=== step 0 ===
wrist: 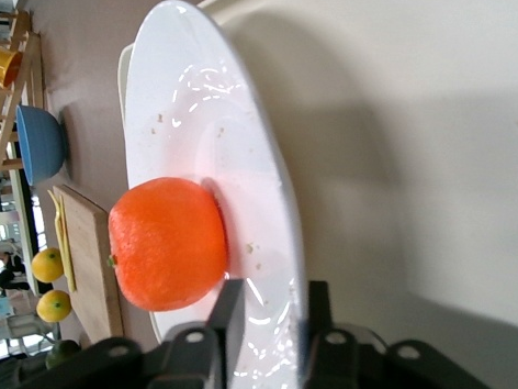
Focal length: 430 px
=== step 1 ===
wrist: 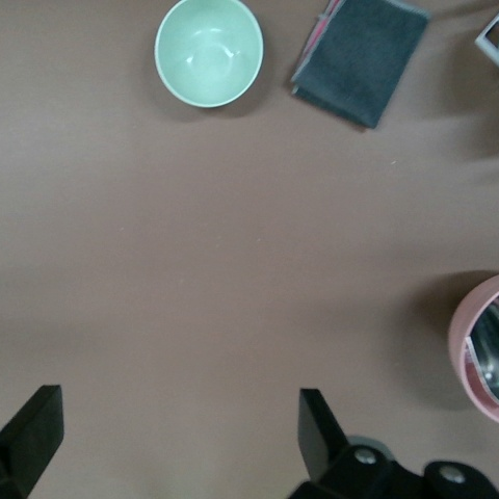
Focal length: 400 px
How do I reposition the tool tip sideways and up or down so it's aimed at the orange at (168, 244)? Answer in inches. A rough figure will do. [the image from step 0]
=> 2 inches to the left, 0 inches up
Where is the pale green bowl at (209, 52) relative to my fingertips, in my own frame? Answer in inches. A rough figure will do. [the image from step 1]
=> 1 inch to the right, 10 inches up, 14 inches forward
